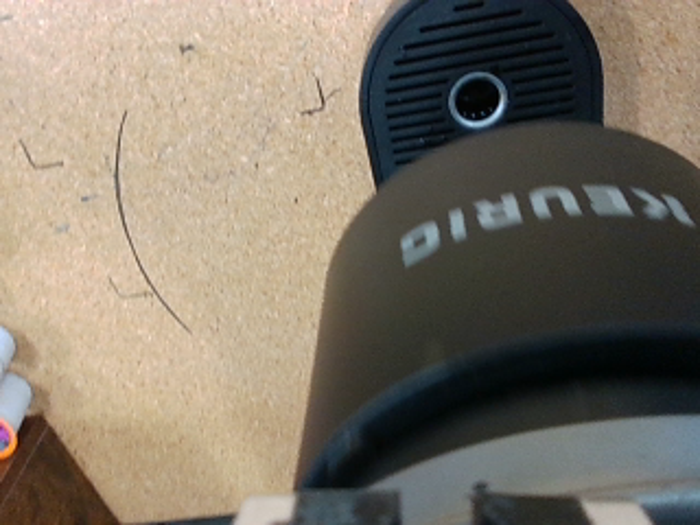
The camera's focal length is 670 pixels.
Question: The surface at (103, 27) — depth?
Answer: 35.4 cm

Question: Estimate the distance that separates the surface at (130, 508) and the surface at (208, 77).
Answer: 39.5 cm

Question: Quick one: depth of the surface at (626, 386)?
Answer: 10.4 cm

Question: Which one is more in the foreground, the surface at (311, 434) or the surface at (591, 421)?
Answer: The surface at (591, 421)

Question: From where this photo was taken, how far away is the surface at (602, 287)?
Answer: 10.7 cm

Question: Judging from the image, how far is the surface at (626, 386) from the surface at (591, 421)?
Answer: 0.8 cm

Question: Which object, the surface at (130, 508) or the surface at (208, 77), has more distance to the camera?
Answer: The surface at (130, 508)

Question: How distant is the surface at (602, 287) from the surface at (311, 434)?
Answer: 5.8 cm

